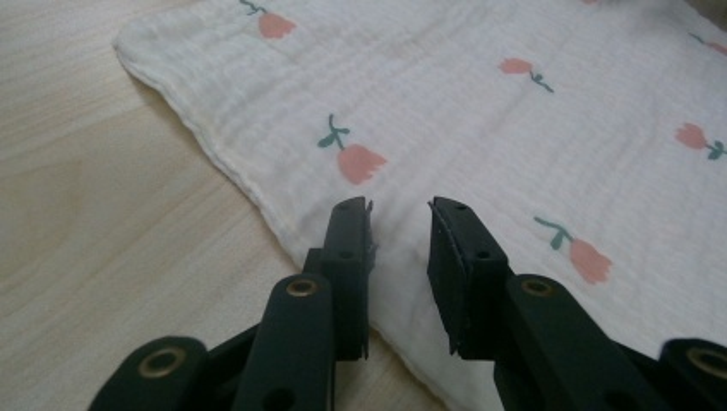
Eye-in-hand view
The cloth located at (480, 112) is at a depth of 159 mm.
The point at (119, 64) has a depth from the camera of 136 mm.
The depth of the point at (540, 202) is 139 mm.
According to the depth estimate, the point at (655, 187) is 154 mm from the camera.
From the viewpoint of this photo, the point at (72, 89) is 127 mm away.
